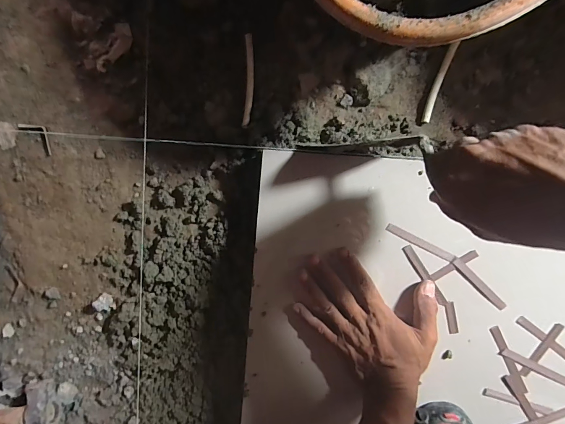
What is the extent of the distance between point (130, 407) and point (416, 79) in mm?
644

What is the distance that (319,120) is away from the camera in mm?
442

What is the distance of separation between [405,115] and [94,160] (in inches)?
17.85

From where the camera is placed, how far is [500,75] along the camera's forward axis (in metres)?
0.41

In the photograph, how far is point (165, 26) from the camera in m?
0.45

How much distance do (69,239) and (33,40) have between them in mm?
293

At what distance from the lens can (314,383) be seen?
15.93 inches

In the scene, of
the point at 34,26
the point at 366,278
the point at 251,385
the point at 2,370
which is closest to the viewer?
the point at 366,278

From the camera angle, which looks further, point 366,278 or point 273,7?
point 273,7

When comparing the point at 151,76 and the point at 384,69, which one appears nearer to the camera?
the point at 384,69

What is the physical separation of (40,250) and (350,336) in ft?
1.61

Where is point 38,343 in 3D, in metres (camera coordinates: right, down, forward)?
(-0.405, 0.218, 0.508)

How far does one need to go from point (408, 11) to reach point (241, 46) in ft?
0.78

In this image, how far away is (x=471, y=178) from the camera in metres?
0.24

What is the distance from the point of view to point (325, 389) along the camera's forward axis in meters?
0.40

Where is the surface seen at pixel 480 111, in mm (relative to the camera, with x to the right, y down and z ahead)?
(252, -127, 419)

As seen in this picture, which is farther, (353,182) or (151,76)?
(151,76)

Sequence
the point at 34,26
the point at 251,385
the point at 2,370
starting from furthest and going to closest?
the point at 2,370 > the point at 34,26 > the point at 251,385

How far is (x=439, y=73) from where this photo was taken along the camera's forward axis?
1.360ft

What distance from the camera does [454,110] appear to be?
41.6 cm

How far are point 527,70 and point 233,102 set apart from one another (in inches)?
14.74

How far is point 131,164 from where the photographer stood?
0.47m

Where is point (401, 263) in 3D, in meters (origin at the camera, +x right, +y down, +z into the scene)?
(0.143, 0.063, 0.386)
